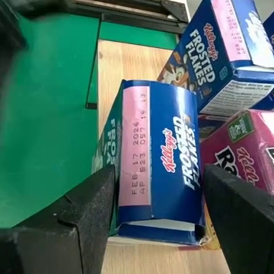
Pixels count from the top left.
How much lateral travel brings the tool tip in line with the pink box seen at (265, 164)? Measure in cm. 5.2 cm to the right
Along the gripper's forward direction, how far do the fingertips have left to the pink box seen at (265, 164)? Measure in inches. 0.6 in
